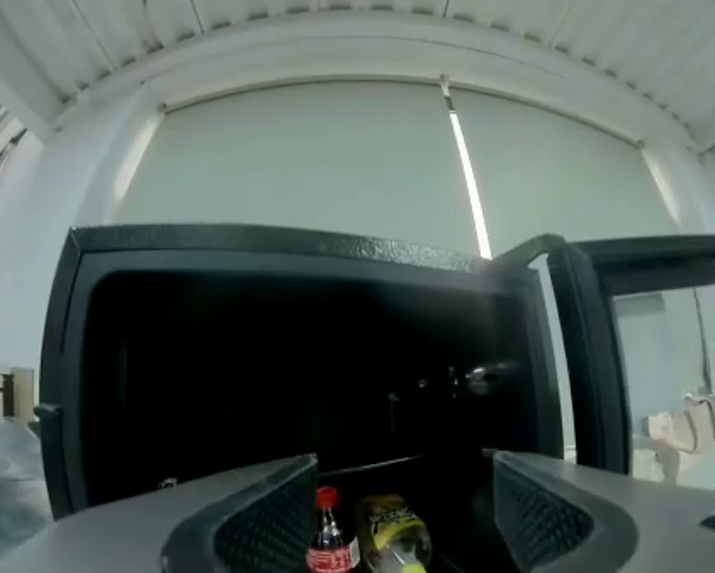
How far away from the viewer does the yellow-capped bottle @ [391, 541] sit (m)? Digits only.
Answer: 0.239
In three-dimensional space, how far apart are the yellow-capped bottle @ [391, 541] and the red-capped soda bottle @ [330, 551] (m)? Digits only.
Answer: 0.090
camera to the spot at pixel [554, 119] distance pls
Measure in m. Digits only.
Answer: 1.344
